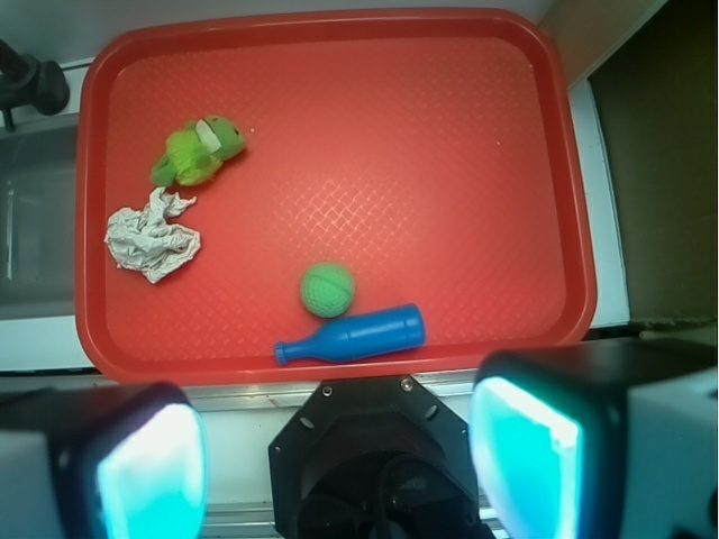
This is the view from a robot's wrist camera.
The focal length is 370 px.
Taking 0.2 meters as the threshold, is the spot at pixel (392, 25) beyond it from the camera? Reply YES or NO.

YES

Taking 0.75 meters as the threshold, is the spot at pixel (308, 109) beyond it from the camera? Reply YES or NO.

NO

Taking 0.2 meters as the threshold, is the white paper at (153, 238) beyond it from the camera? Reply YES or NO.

YES

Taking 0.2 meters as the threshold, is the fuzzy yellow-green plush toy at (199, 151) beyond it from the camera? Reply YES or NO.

YES

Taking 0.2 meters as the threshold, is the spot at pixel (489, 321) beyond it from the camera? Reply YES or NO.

YES

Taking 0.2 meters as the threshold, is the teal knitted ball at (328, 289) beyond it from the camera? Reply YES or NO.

YES

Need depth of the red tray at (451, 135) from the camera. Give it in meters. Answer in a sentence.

The camera is separated from the red tray at (451, 135) by 0.304 meters.

